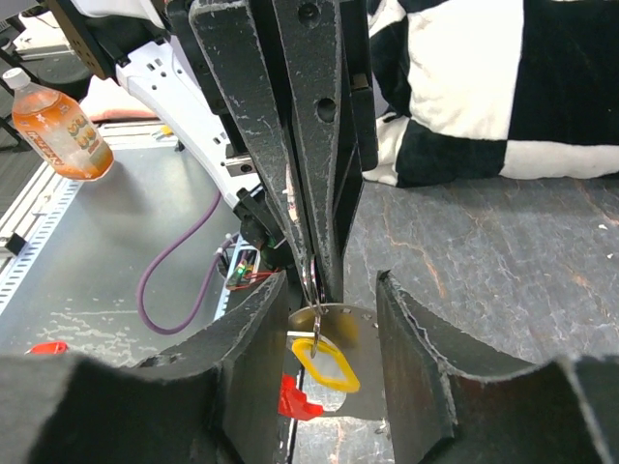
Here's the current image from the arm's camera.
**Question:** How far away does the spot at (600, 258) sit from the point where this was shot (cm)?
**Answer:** 50.1 centimetres

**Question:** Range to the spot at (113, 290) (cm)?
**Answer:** 62.4 centimetres

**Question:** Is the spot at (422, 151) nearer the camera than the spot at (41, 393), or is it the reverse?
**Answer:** the spot at (41, 393)

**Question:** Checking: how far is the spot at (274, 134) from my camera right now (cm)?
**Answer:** 15.9 centimetres

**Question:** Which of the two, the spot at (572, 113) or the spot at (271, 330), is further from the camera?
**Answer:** the spot at (572, 113)

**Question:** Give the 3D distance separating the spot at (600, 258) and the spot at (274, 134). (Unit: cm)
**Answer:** 51.7 centimetres

